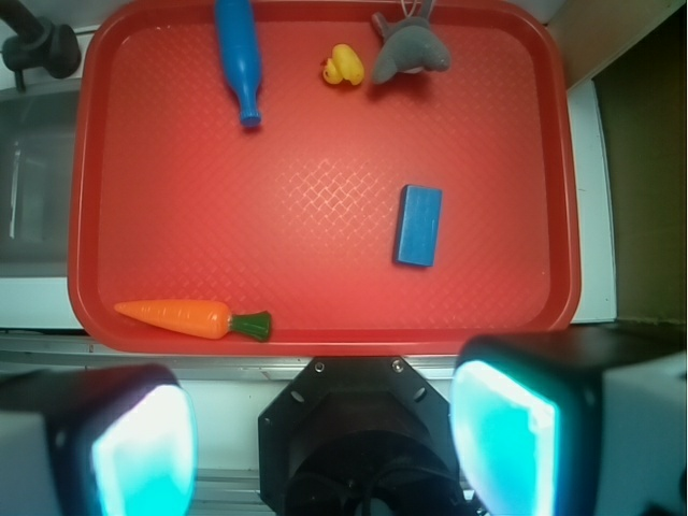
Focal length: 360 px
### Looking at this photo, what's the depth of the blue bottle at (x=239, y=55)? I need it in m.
Roughly 0.271 m.

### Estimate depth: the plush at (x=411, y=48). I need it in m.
Somewhere near 0.254 m.

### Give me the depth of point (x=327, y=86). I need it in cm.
Somewhere near 29.6 cm.

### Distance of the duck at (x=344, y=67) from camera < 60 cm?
Yes

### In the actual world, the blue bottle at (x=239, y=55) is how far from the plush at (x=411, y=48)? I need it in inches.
Estimated: 5.2 in.

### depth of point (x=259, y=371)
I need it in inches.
It's roughly 11.1 in from the lens.

